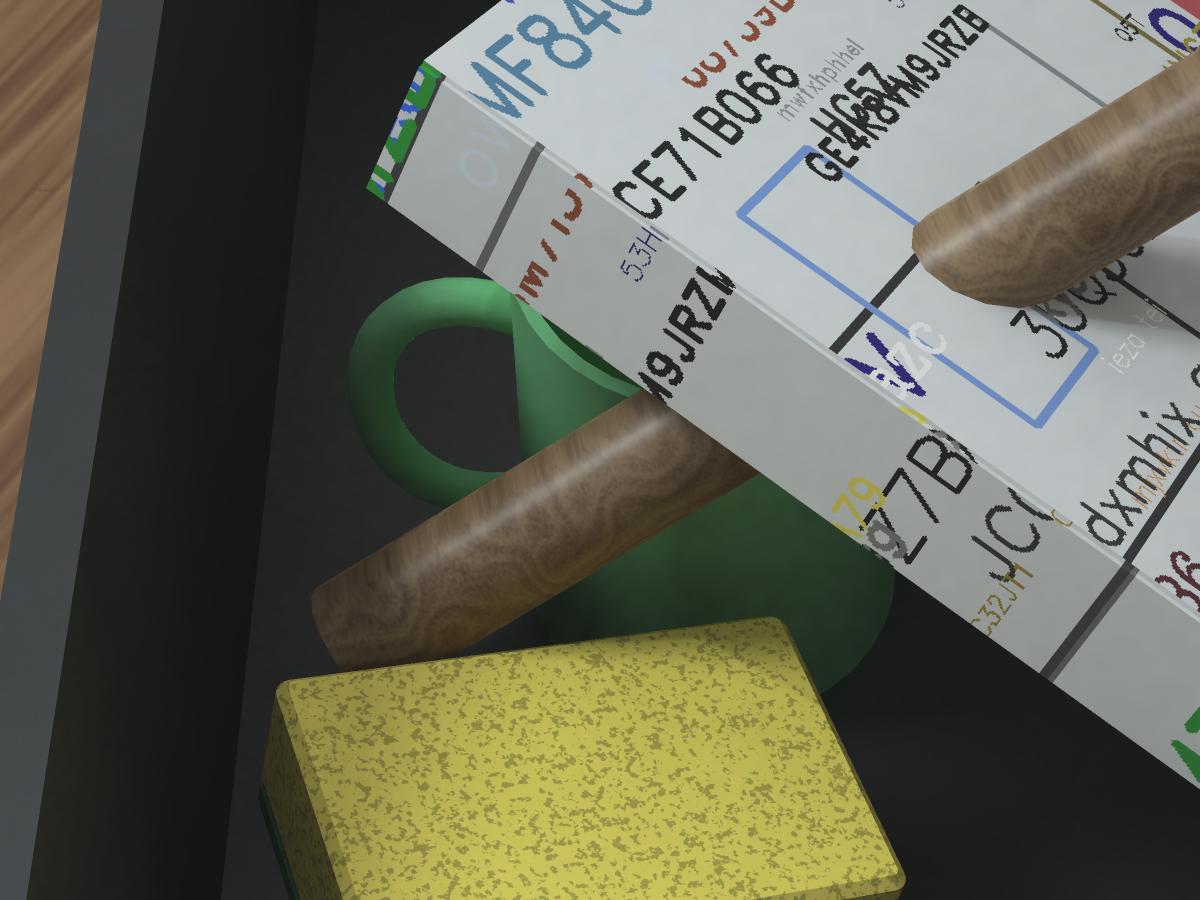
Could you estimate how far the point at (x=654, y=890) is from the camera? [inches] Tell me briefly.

Looks like 21.2 inches.

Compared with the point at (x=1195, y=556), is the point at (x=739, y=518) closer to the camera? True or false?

false

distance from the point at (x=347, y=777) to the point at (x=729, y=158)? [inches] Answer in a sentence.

I get 5.2 inches.

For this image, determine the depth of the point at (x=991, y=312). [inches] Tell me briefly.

21.2 inches or so.

